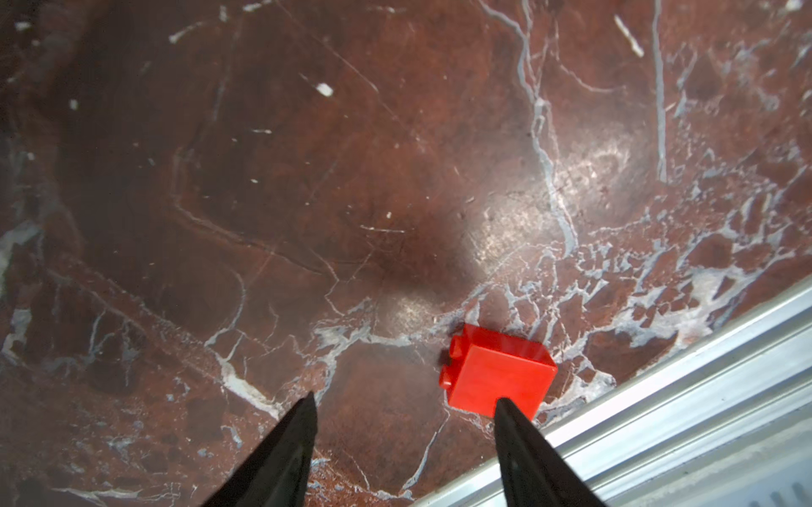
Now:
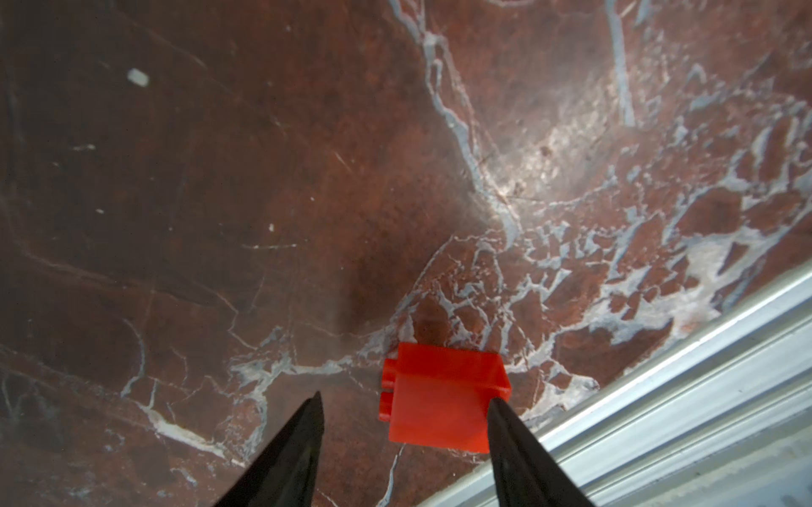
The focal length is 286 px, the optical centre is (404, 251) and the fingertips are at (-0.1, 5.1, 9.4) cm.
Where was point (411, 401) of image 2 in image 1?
[475, 372]
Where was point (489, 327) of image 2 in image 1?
[538, 320]
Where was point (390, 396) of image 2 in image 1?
[459, 365]
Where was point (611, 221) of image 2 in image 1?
[642, 247]
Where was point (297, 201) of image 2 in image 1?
[415, 198]
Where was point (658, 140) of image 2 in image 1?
[680, 194]
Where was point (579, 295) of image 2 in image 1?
[611, 302]
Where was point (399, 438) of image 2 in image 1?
[458, 405]
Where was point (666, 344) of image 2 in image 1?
[670, 352]
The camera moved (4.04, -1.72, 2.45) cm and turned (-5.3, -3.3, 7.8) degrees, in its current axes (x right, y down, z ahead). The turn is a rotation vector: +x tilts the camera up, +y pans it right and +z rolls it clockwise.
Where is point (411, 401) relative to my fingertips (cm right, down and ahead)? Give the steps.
In image 1: (475, 372)
Lens distortion: small
Without the rotation = (475, 372) rotated by (5.3, 3.3, -7.8) degrees = (504, 332)
Parallax in x = 504 − 411 = 93 px
Pixels from centre = 504 − 404 = 100 px
Depth = (focal length × move right − pixels from centre × move ahead) ÷ parallax = (286 × 4.04 − 100 × 2.45) ÷ 93 = (1155.44 − 245) ÷ 93 = 910.44 ÷ 93 = 9.8 cm
Right of the camera ≈ 0.2 cm
Down from the camera ≈ 4.8 cm
From the fingertips = (right, down, depth) − fingertips = (0.2, 4.8, 9.8) − (-0.1, 5.1, 9.4) = (0.3, -0.3, 0.4) cm
Between the fingers? yes
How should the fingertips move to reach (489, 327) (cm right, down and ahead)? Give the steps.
In image 1: (538, 320)
Lens distortion: small
Without the rotation = (538, 320) rotated by (5.3, 3.3, -7.8) degrees = (563, 274)
Parallax in x = 563 − 489 = 74 px
Pixels from centre = 563 − 404 = 159 px
Depth = (focal length × move right − pixels from centre × move ahead) ÷ parallax = (286 × 4.04 − 159 × 2.45) ÷ 74 = (1155.44 − 389.55) ÷ 74 = 765.89 ÷ 74 = 10.3 cm
Right of the camera ≈ 3.1 cm
Down from the camera ≈ 2.6 cm
From the fingertips = (right, down, depth) − fingertips = (3.1, 2.6, 10.3) − (-0.1, 5.1, 9.4) = (3.2, -2.5, 0.9) cm
Between the fingers? no
